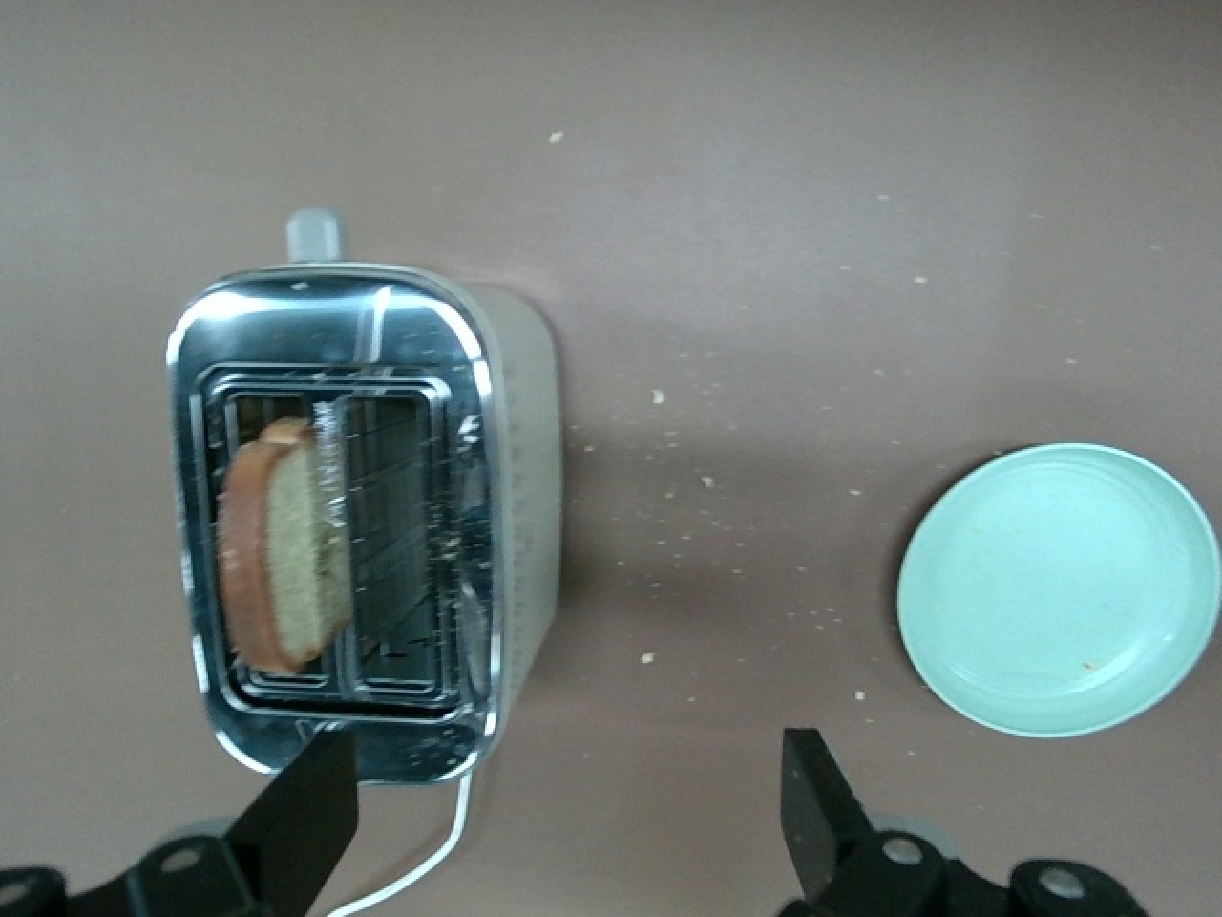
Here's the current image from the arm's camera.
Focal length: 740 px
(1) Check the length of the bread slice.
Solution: 0.106 m.
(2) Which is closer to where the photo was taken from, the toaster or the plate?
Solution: The toaster.
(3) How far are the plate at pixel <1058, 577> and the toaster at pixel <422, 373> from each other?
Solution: 0.428 m.
